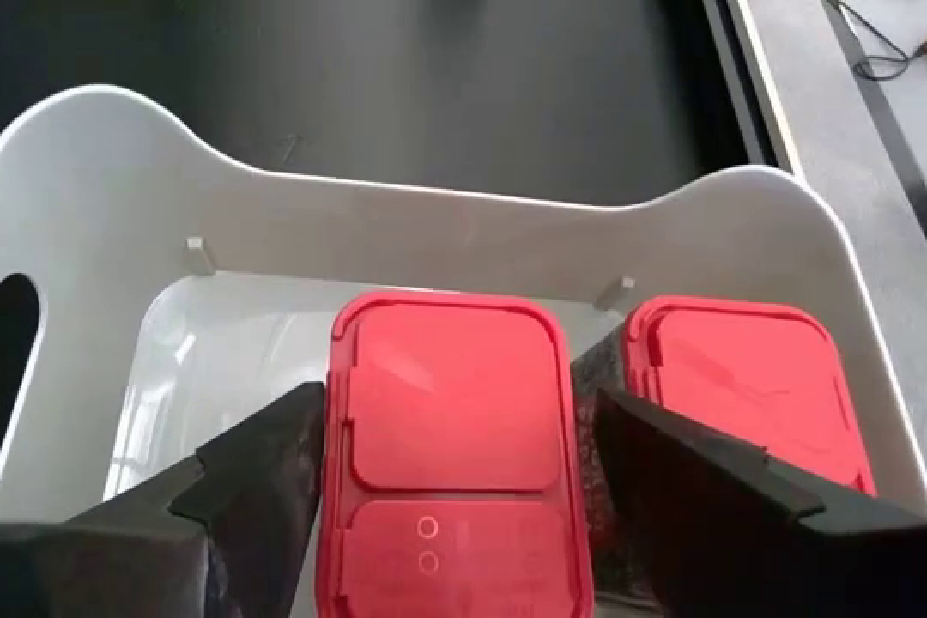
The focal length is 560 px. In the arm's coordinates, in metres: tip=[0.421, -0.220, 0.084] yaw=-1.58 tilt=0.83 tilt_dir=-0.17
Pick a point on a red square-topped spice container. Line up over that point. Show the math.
Red square-topped spice container: at (454, 450)
Going straight down, the gripper lands at: (464, 405)
Gap right in the picture ≈ -0.005 m
Gap up in the picture ≈ -0.011 m
Picture right, in the arm's axes = (cos(yaw), sin(yaw)) = (cos(-1.58), sin(-1.58)) = (-0.009, -1.000)
Picture up, in the arm's axes = (-sin(yaw), cos(yaw)) = (1.000, -0.009)
Move = gap right * picture right + gap up * picture up = -0.005 * (-0.009, -1.000) + (-0.011) * (1.000, -0.009) = (-0.011, 0.005) m
Goal = tip + move = (0.421, -0.220) + (-0.011, 0.005) = (0.410, -0.215) m
Distance to move = sqrt((-0.011)^2 + 0.005^2) = 0.012 m
Lined up before moving (within 0.02 m)? 0.012 < 0.02, so yes
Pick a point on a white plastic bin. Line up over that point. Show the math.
White plastic bin: at (96, 189)
Going straight down, the gripper lands at: (464, 405)
Gap right in the picture ≈ -0.084 m
Gap up in the picture ≈ 0.052 m
Picture right, in the arm's axes = (cos(yaw), sin(yaw)) = (cos(-1.58), sin(-1.58)) = (-0.009, -1.000)
Picture up, in the arm's axes = (-sin(yaw), cos(yaw)) = (1.000, -0.009)
Move = gap right * picture right + gap up * picture up = -0.084 * (-0.009, -1.000) + 0.052 * (1.000, -0.009) = (0.053, 0.084) m
Goal = tip + move = (0.421, -0.220) + (0.053, 0.084) = (0.474, -0.136) m
Distance to move = sqrt(0.053^2 + 0.084^2) = 0.099 m
Lined up before moving (within 0.02 m)? 0.099 >= 0.02, so no
